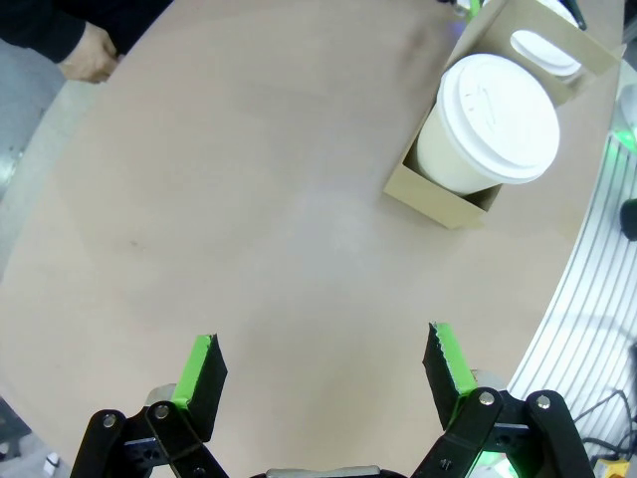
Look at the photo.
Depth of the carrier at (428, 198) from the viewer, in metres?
0.317 meters
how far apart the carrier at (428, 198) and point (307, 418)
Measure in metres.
0.252 meters
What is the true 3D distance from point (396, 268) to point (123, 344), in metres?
0.310 meters
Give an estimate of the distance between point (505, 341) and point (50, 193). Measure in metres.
0.575 meters
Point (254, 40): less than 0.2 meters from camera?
Nope
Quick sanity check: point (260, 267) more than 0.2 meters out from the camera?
Yep
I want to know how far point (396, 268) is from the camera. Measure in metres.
0.362 meters
